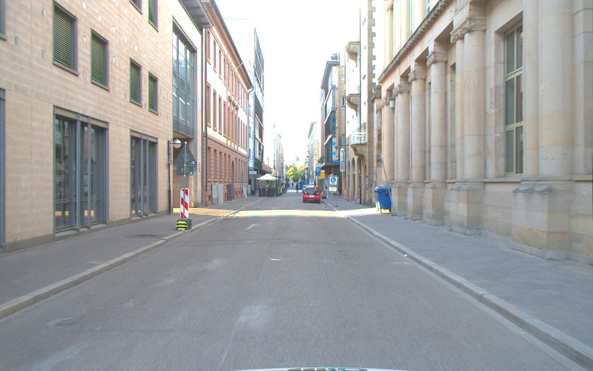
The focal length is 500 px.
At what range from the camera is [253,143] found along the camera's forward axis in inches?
2863

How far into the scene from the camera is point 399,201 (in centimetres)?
2385

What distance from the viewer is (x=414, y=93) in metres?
21.1

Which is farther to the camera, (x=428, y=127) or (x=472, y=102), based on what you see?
(x=428, y=127)

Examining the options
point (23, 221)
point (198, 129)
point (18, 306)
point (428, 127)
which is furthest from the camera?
point (198, 129)

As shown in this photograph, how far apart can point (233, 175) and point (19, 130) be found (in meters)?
39.4

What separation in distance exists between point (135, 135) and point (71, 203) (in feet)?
18.2

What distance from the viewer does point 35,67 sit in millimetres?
12018

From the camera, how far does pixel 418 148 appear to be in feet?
68.8

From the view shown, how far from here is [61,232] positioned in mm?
13750

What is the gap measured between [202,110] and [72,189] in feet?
64.6

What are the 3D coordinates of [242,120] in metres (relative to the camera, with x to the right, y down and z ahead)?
(-6.88, -6.96, 58.84)

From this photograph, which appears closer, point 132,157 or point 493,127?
point 493,127

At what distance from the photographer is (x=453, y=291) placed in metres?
7.65

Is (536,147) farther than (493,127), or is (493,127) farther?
(493,127)

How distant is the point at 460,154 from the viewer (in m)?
15.1

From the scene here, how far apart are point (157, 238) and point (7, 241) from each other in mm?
4423

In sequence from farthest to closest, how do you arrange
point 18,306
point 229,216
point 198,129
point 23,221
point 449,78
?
point 198,129, point 229,216, point 449,78, point 23,221, point 18,306

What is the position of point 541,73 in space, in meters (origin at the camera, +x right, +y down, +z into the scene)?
(4.91, -2.11, 10.19)

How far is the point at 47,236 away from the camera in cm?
1257

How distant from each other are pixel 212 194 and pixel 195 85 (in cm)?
837

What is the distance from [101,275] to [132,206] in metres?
10.0

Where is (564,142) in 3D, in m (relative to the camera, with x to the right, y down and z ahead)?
(5.15, -0.75, 9.75)
